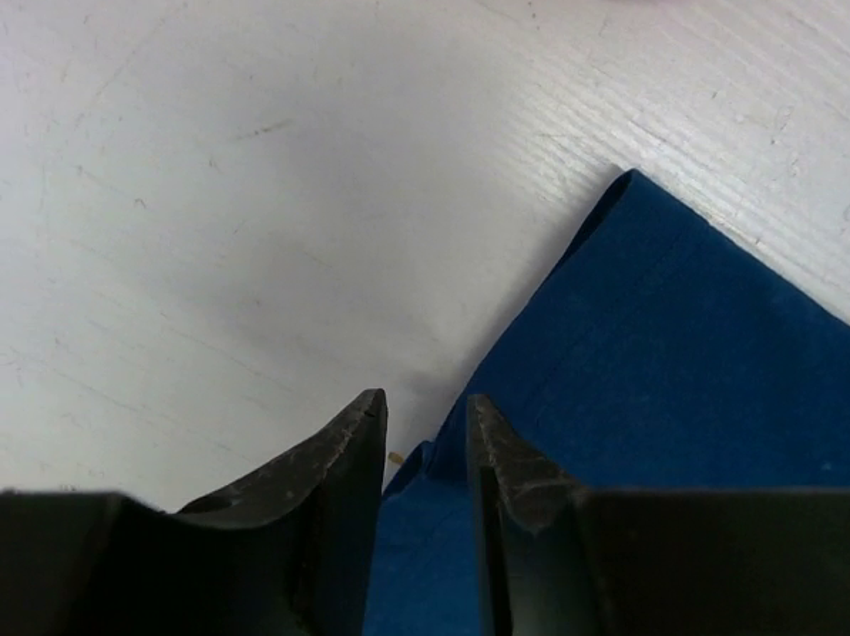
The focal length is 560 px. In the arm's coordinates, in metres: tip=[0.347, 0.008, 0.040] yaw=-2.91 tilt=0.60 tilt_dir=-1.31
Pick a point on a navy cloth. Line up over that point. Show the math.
Navy cloth: at (662, 362)
Going straight down, the gripper lands at: (430, 371)
Error right in the picture ~ 0.070 m
Error up in the picture ~ 0.005 m
Picture right, in the arm's axes = (cos(yaw), sin(yaw)) = (cos(-2.91), sin(-2.91)) = (-0.973, -0.230)
Picture up, in the arm's axes = (-sin(yaw), cos(yaw)) = (0.230, -0.973)
Move = error right * picture right + error up * picture up = 0.070 * (-0.973, -0.230) + 0.005 * (0.230, -0.973) = (-0.067, -0.021) m
Target = tip + move = (0.347, 0.008) + (-0.067, -0.021) = (0.280, -0.013) m
Length of the move = sqrt((-0.067)**2 + (-0.021)**2) = 0.070 m
Lined up before moving (within 0.02 m)? 0.070 >= 0.02, so no
